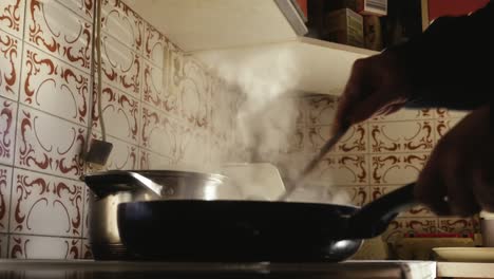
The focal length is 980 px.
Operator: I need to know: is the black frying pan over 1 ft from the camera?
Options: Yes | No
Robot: Yes
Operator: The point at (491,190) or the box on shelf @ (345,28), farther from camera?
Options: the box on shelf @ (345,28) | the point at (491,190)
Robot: the box on shelf @ (345,28)
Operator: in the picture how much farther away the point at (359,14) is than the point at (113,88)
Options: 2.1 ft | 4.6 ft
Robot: 2.1 ft
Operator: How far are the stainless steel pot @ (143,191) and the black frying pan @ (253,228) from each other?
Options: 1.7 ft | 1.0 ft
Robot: 1.0 ft
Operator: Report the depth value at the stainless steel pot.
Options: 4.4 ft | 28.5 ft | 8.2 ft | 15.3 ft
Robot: 4.4 ft
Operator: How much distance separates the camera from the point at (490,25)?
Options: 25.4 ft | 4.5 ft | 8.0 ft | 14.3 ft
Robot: 4.5 ft
